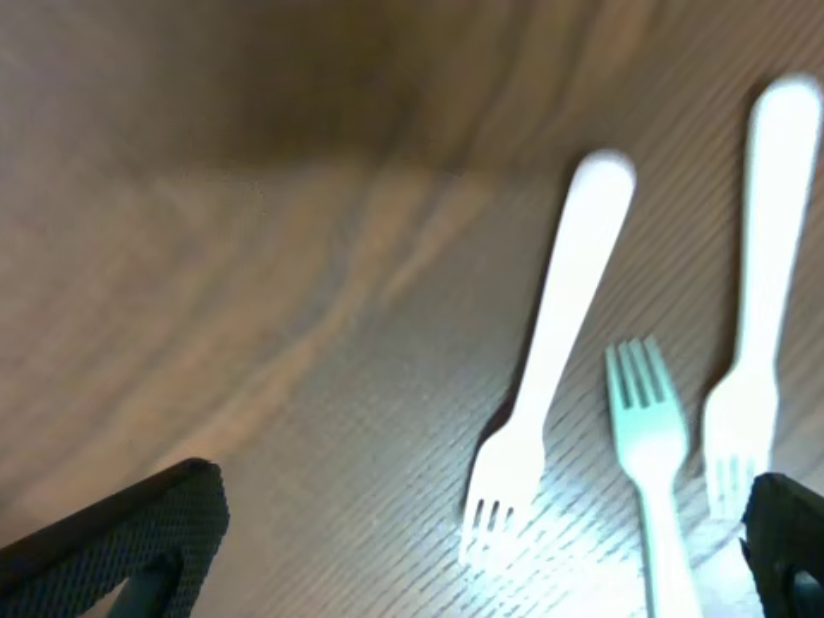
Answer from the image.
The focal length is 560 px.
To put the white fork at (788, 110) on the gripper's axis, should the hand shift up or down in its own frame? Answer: up
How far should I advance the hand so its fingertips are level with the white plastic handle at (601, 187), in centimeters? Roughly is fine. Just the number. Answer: 13
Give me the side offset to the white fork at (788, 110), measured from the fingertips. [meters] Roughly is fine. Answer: right 0.11
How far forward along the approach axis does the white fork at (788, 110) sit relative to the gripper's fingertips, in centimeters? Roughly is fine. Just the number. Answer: 14
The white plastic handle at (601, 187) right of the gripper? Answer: Yes.
